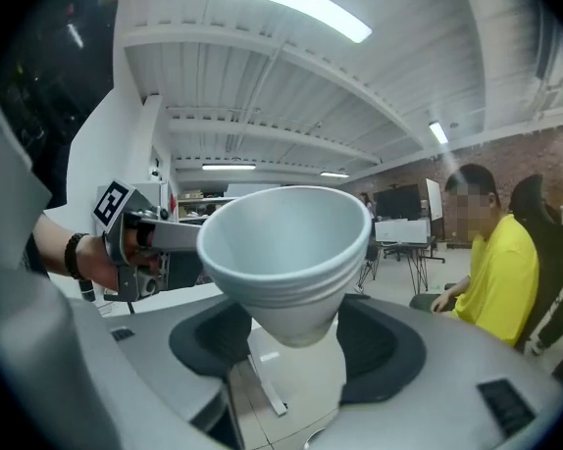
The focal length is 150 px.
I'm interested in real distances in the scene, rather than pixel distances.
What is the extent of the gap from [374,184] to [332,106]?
11.388ft

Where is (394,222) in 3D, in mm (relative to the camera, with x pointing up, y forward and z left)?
(26, 1459, -1323)

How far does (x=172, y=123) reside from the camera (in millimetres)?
1820

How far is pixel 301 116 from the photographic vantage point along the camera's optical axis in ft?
7.260

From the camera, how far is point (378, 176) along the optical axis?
4.251 m

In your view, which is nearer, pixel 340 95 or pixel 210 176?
pixel 340 95

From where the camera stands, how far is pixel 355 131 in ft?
8.664

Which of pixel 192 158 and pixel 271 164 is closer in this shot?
pixel 192 158

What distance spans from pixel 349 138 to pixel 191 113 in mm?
3250

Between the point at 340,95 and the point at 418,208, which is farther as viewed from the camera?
the point at 418,208

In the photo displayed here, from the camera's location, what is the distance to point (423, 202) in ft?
9.480

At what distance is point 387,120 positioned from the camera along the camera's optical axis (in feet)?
6.839

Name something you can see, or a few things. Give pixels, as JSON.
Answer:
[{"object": "cup", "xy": [281, 234]}]

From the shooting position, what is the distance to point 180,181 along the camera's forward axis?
3.678 meters

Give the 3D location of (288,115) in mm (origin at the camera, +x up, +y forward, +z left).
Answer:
(1887, 2182, -101)

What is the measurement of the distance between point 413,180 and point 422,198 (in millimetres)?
574

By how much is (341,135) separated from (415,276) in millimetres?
3176

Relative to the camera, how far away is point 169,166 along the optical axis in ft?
6.798
